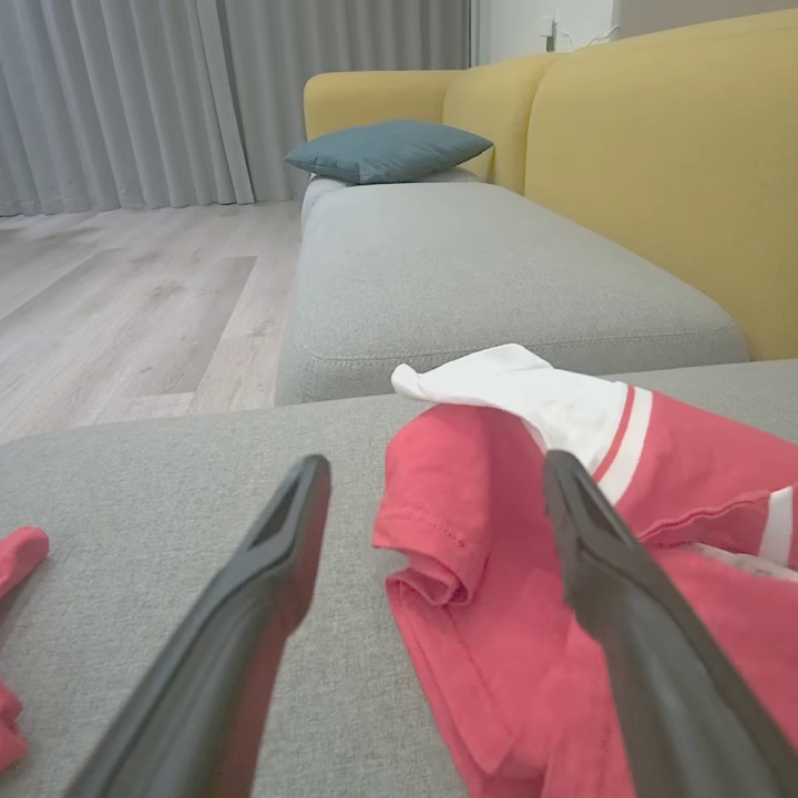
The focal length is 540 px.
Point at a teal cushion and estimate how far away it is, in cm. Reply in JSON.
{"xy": [387, 151], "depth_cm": 153.1}
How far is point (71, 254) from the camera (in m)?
2.353
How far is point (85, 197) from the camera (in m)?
3.274
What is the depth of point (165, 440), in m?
0.373
